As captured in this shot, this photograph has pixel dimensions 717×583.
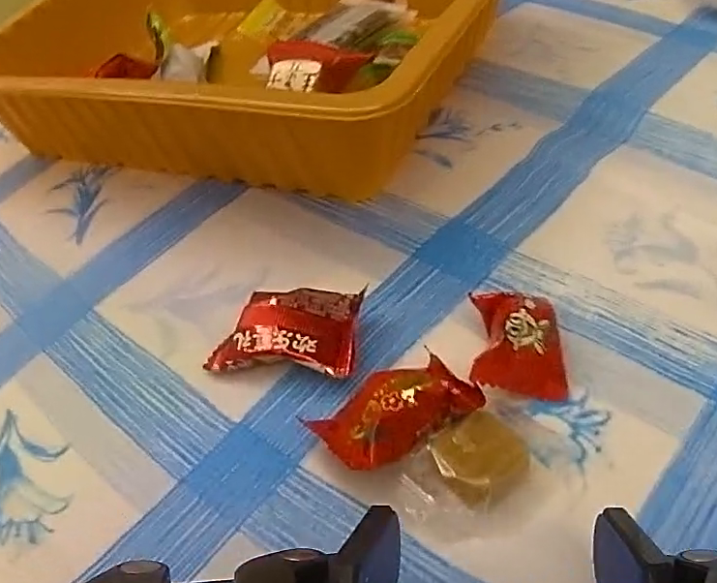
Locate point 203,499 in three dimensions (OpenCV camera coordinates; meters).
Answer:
(-0.046, 0.059, 0.201)

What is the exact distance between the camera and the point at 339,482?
0.651ft

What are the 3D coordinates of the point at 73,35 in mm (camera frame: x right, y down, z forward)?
(-175, -152, 390)

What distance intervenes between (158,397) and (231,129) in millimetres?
103

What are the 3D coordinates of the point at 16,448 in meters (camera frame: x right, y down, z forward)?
(-0.119, 0.050, 0.225)

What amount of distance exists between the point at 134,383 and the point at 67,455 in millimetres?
34

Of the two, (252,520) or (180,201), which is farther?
(180,201)

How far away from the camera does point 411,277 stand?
25.3 centimetres

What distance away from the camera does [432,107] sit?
11.89 inches

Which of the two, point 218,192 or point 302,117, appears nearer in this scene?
point 302,117

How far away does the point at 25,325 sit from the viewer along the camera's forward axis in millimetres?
269

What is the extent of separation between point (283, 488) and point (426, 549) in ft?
0.15

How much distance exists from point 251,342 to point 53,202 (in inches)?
6.57

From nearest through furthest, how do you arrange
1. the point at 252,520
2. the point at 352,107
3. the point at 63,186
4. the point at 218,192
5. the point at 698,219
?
the point at 252,520 < the point at 352,107 < the point at 698,219 < the point at 218,192 < the point at 63,186

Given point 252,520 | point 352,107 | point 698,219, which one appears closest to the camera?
point 252,520

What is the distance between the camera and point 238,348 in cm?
22.8

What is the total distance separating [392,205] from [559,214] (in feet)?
0.21

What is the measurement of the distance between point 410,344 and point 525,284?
0.05 metres

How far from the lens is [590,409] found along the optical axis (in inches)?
7.91

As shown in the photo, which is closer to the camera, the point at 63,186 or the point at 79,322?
the point at 79,322

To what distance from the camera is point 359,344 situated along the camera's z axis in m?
0.23

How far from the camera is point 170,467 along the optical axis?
211 millimetres

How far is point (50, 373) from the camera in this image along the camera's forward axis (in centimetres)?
24.8
